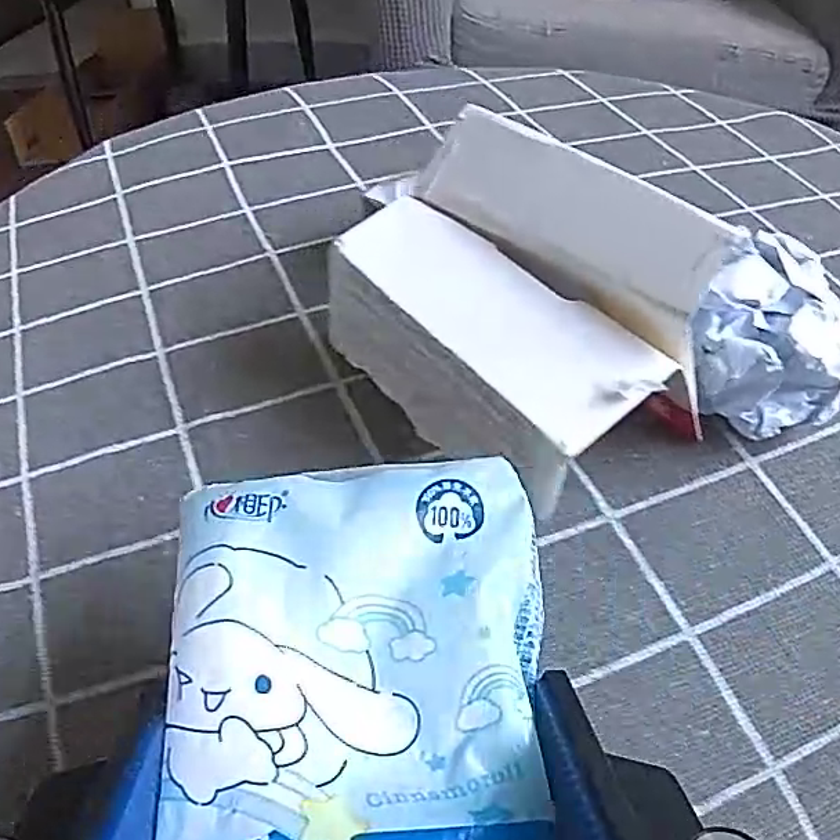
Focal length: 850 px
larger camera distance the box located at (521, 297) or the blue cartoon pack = box
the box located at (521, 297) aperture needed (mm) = 80
